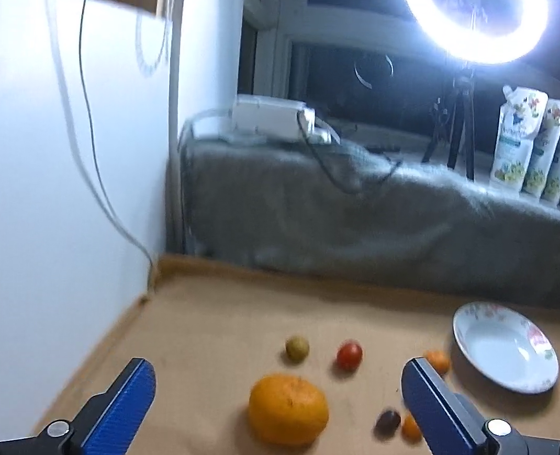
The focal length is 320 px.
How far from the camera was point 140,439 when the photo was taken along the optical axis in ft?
0.720

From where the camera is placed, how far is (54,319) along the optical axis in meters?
0.241

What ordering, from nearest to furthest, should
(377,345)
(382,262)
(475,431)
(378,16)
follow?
(475,431)
(377,345)
(382,262)
(378,16)

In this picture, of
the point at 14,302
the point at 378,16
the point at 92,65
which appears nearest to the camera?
the point at 14,302

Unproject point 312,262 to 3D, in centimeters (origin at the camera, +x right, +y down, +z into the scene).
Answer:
(4.6, 4.9, 44.8)

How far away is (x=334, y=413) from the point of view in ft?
0.895

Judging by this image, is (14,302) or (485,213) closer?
(14,302)

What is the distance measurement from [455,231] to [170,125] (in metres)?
0.431

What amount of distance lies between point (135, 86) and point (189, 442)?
38.3cm

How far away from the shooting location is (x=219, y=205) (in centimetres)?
46.1

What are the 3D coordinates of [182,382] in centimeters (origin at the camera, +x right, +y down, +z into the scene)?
(-10.1, 15.7, 29.2)

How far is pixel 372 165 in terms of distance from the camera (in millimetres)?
418

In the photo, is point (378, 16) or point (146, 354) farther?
point (378, 16)

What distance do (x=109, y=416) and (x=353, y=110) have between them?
1.215 meters

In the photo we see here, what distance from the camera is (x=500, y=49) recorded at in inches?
15.20

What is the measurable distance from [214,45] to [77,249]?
43.8cm

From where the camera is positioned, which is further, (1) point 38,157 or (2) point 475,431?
(1) point 38,157

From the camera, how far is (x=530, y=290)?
424mm

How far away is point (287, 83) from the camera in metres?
1.090

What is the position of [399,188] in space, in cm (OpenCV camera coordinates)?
(16.0, -5.5, 41.1)

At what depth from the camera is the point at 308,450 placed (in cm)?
23.2

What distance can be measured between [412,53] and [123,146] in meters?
1.034

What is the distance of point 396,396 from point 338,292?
190 millimetres
